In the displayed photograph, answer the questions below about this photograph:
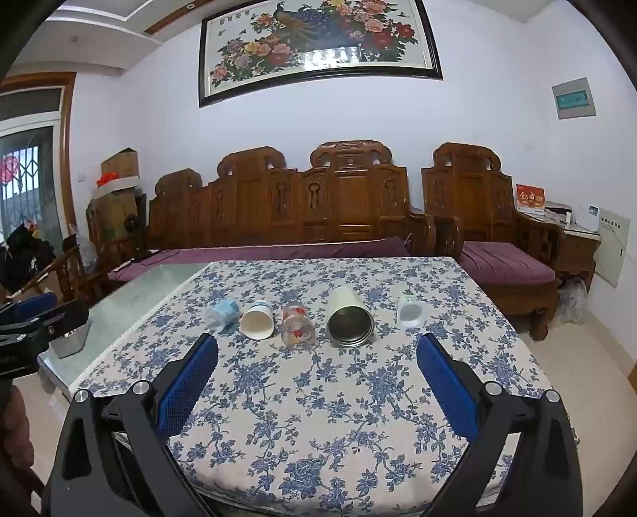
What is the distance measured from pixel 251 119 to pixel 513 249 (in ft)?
6.340

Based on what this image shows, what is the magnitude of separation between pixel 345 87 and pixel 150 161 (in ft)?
5.912

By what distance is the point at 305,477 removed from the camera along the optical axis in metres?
0.220

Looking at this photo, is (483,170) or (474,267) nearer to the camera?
(474,267)

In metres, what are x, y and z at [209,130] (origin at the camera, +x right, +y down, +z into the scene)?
(-0.838, -1.072, 1.559)

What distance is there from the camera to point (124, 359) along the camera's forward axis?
0.414 meters

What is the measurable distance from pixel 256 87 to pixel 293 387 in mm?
1862

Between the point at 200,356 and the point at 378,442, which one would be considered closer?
the point at 200,356

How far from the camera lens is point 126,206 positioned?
162.2 cm

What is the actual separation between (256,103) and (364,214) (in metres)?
1.123

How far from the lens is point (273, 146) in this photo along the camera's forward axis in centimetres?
153.4

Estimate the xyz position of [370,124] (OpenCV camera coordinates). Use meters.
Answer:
(0.349, -0.939, 1.376)

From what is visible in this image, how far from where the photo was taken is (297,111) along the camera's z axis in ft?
4.677

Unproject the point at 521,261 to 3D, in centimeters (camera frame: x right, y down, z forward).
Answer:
(105.0, -3.3, 93.5)

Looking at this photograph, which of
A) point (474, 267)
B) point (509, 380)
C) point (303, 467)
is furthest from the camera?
point (474, 267)

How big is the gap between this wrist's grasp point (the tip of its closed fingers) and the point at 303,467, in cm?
24.1

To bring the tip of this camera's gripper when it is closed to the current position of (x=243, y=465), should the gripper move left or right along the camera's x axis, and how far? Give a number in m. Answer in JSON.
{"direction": "left", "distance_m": 0.098}

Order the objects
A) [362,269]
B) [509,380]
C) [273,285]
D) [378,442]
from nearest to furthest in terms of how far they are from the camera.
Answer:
[378,442] < [509,380] < [273,285] < [362,269]

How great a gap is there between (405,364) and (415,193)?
135.3 cm

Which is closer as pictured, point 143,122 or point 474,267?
point 474,267

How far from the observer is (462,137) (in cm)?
127.1

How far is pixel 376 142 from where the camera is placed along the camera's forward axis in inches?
54.90

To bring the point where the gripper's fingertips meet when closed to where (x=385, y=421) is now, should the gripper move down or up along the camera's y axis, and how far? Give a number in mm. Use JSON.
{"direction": "down", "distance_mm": 183}

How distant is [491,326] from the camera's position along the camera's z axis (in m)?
0.443

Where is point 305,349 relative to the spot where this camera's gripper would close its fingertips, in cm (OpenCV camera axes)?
(-2.4, 12.4, 33.4)

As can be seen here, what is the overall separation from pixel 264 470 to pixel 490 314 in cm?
57.5

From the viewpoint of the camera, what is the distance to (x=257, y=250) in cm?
150.7
